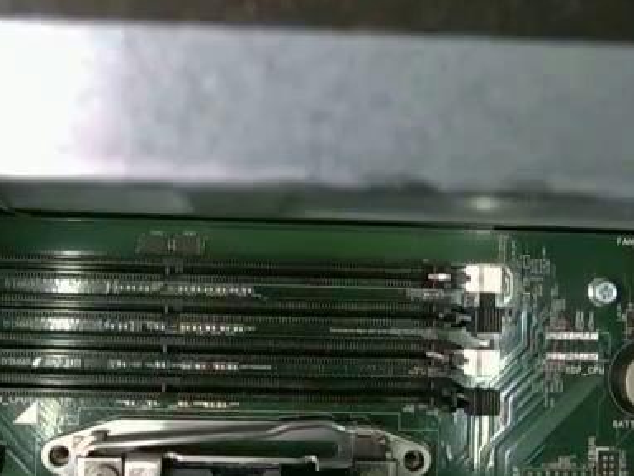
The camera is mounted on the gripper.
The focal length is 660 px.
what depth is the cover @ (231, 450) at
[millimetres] 170mm
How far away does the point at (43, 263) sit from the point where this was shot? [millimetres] 168mm
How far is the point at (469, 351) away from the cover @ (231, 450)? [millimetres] 68mm
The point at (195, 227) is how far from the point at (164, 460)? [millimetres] 61mm
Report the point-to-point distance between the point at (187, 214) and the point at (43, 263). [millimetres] 40mm
